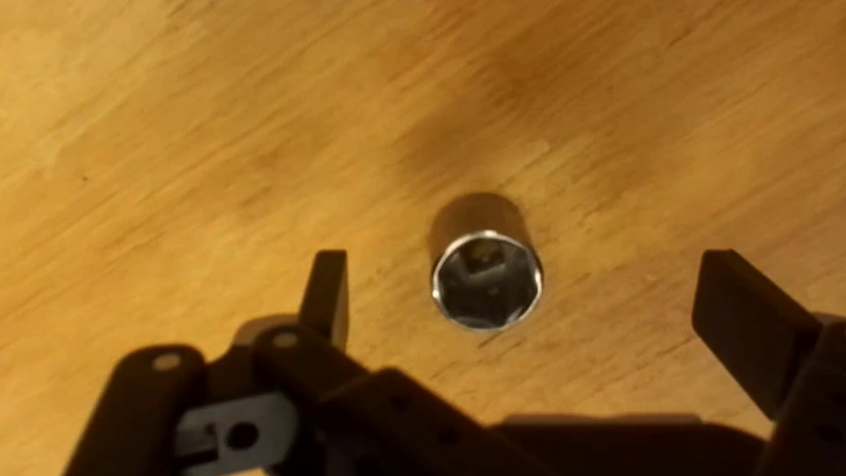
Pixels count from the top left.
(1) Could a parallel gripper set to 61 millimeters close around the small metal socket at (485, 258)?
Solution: yes
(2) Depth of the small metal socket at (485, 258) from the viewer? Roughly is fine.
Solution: 16 centimeters from the camera.
